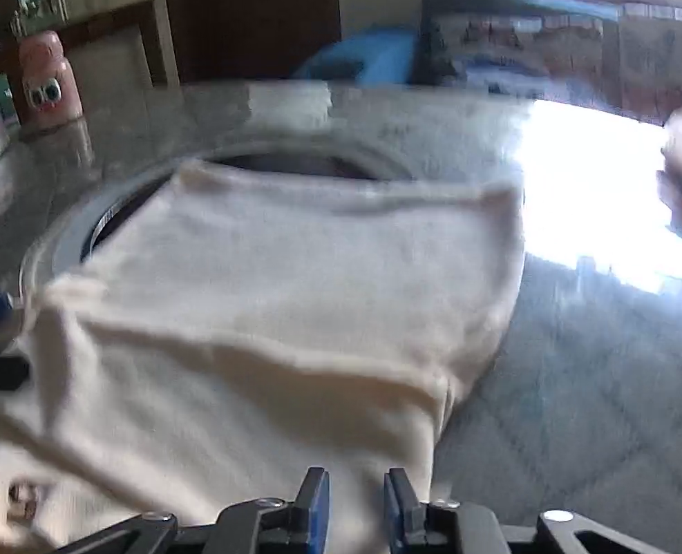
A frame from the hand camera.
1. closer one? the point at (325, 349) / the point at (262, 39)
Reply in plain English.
Comparing the point at (325, 349) with the point at (262, 39), the nearer to the camera is the point at (325, 349).
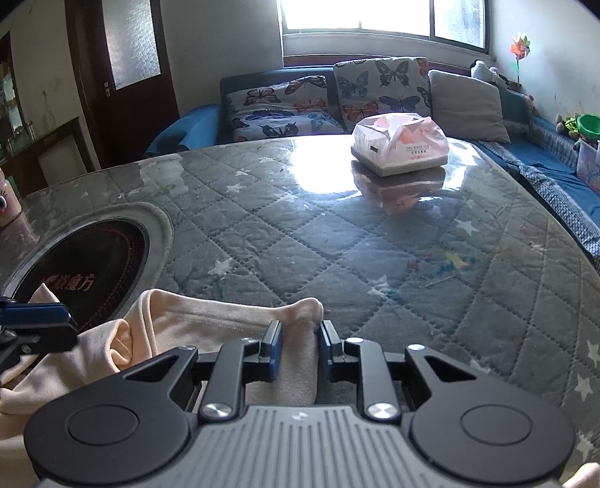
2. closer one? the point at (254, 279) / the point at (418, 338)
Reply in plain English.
Comparing the point at (254, 279) with the point at (418, 338), the nearer to the camera is the point at (418, 338).
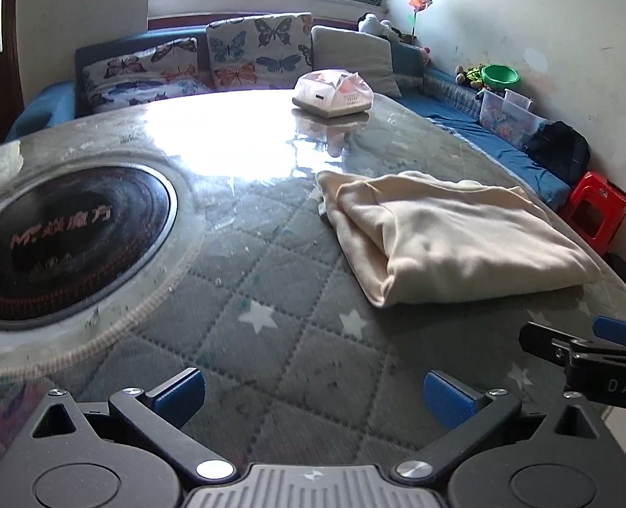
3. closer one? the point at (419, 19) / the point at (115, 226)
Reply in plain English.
Comparing the point at (419, 19) with the point at (115, 226), the nearer to the camera is the point at (115, 226).
